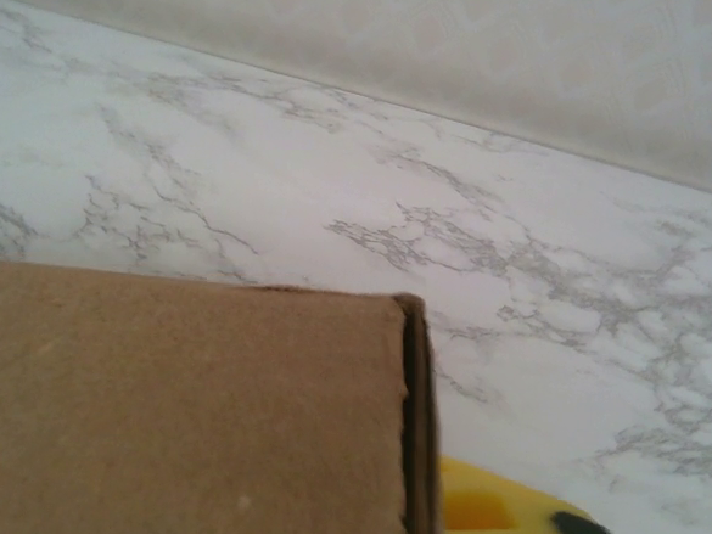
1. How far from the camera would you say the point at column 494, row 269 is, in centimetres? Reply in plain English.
From the viewpoint of this photo, the point at column 494, row 269 is 30.4 cm away.
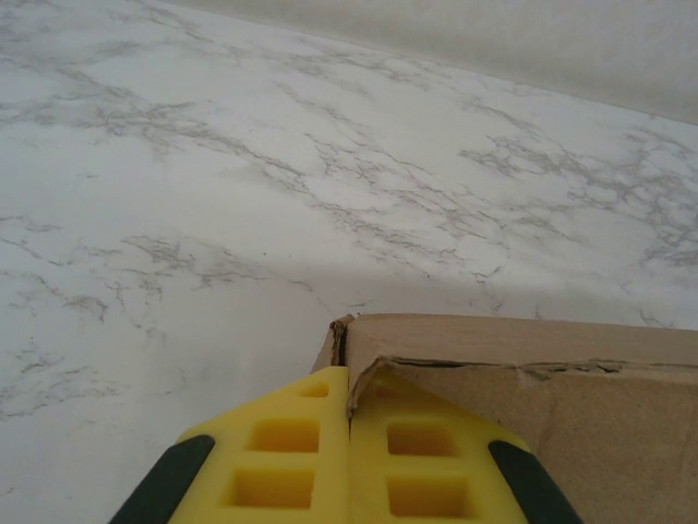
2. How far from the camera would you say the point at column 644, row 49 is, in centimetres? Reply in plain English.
From the viewpoint of this photo, the point at column 644, row 49 is 53.7 cm away.
